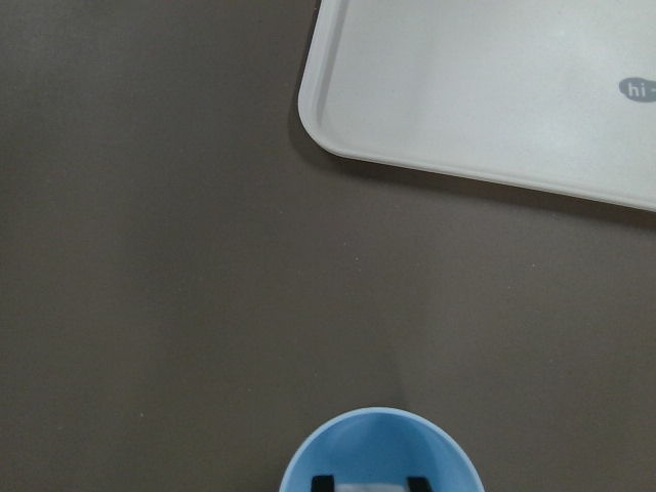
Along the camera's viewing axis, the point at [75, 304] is eleven inches out.
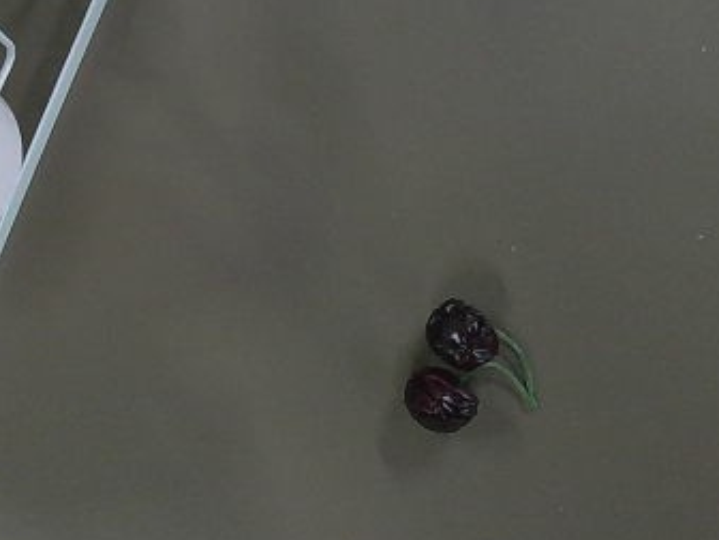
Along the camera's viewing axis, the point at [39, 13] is sixteen inches out.
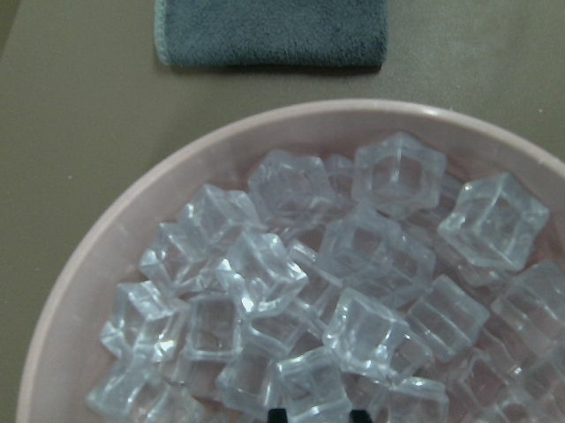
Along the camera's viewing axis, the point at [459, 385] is six inches out.
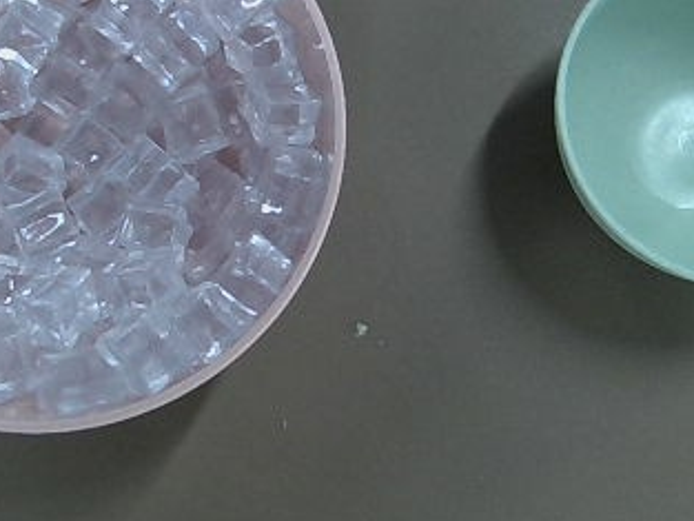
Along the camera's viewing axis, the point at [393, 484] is sixteen inches out.
